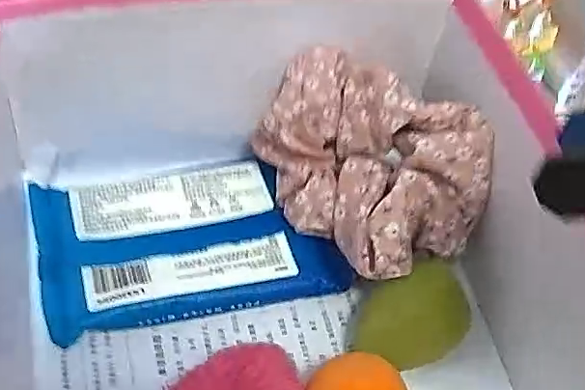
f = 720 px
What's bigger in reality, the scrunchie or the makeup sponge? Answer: scrunchie
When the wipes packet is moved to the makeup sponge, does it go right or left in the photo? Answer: right
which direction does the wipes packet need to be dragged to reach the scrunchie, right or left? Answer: right
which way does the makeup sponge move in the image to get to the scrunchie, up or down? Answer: up
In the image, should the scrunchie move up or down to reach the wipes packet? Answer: down
